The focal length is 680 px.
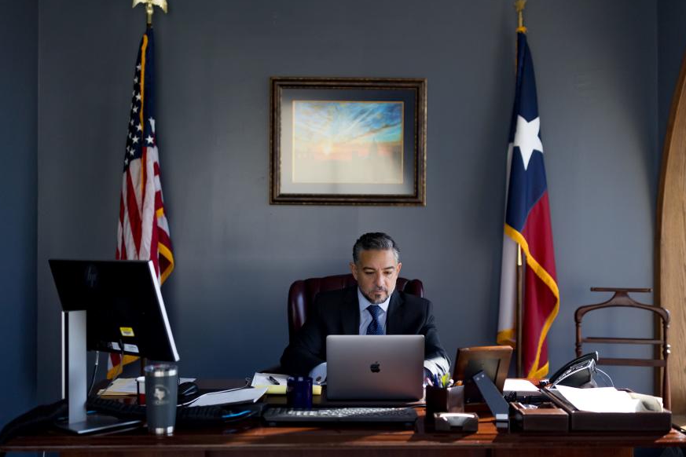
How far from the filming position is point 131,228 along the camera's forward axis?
3.40m

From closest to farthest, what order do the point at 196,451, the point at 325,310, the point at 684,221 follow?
the point at 196,451
the point at 325,310
the point at 684,221

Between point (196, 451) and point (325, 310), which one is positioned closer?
point (196, 451)

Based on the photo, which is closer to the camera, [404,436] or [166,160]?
[404,436]

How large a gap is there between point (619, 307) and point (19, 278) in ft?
10.0

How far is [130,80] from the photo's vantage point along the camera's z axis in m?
3.57

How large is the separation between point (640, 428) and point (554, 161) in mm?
2100

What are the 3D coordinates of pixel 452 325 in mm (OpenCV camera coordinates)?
(578, 514, 3607)

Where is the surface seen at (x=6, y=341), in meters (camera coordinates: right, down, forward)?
(-1.57, 0.53, 3.21)

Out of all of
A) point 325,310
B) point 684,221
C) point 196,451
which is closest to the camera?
point 196,451

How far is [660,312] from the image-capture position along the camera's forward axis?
129 inches

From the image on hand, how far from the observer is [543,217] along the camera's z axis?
3.46 meters

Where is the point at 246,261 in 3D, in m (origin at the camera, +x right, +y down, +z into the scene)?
(-0.50, 0.17, 3.58)

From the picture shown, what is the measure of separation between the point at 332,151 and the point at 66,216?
1.42m

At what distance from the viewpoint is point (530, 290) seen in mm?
3432

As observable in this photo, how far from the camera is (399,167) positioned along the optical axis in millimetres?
3578

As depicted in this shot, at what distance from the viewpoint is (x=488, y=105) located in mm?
3606

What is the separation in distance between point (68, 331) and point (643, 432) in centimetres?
154

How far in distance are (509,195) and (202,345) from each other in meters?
1.77

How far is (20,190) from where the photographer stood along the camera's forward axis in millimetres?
3339

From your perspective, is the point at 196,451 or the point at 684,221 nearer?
the point at 196,451

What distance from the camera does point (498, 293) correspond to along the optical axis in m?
3.61

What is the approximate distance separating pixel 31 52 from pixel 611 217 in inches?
122
